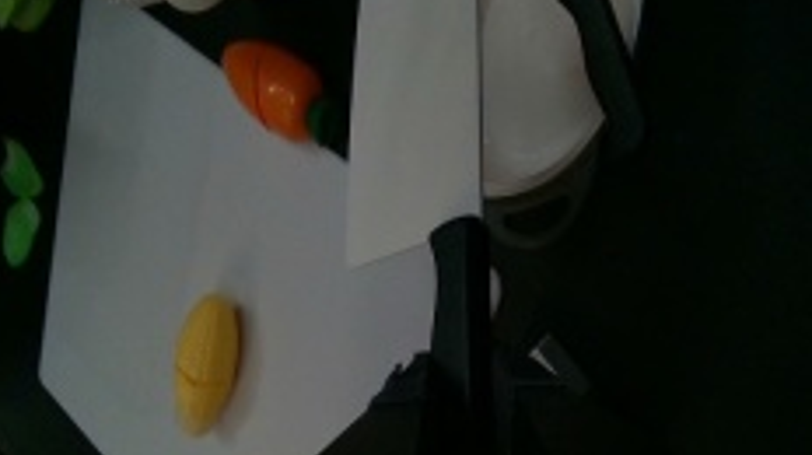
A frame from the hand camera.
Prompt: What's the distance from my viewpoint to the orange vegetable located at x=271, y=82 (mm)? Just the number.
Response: 309

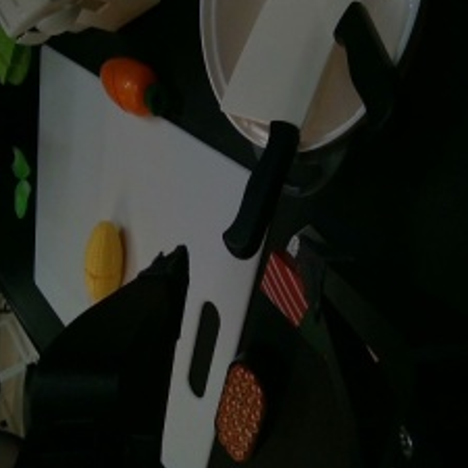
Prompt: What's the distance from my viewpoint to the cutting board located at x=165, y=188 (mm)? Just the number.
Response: 307

